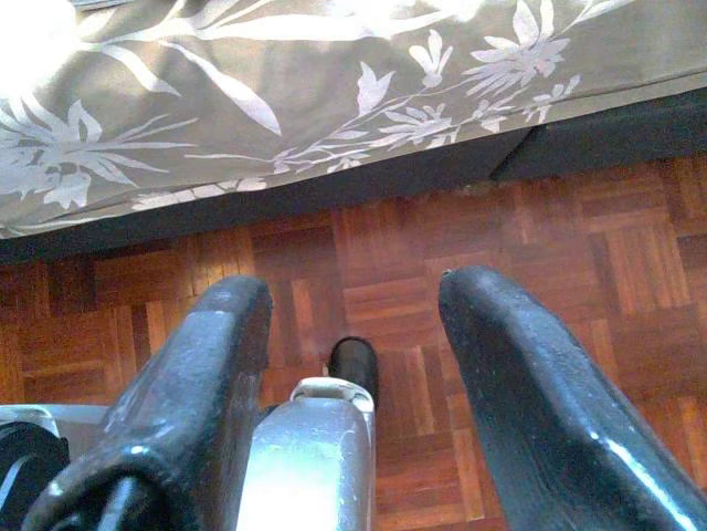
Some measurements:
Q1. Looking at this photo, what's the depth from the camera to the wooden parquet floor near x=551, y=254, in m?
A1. 0.696 m

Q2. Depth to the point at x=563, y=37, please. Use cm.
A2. 31.7 cm

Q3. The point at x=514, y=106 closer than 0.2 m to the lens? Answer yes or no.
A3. no

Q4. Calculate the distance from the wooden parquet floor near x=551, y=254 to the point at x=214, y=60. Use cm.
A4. 58.5 cm

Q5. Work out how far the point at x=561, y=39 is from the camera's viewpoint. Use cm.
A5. 31.8 cm

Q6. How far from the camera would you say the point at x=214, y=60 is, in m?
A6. 0.298 m

